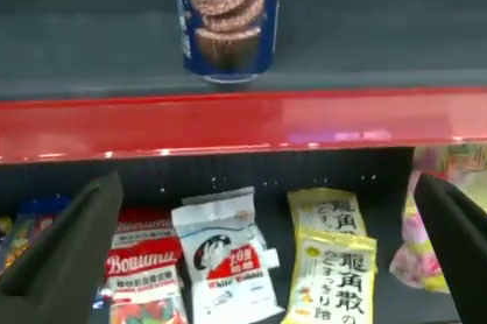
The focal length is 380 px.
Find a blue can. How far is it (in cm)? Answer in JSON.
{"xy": [228, 35], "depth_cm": 23.6}
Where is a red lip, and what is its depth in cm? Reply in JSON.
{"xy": [239, 127], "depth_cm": 26.1}
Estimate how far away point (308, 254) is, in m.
0.638
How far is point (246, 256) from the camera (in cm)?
61.0
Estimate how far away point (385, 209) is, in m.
0.729
